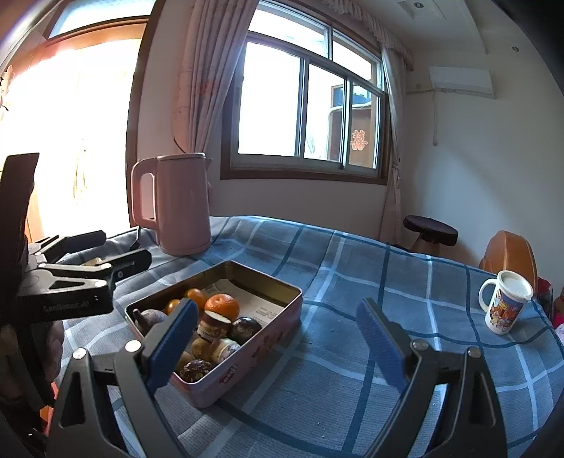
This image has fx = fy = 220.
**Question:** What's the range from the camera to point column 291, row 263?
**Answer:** 17 in

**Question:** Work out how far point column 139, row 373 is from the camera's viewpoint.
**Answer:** 2 in

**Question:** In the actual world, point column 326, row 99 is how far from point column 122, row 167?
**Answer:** 64 in

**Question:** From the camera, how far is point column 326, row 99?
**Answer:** 60 in

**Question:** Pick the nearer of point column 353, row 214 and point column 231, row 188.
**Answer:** point column 231, row 188

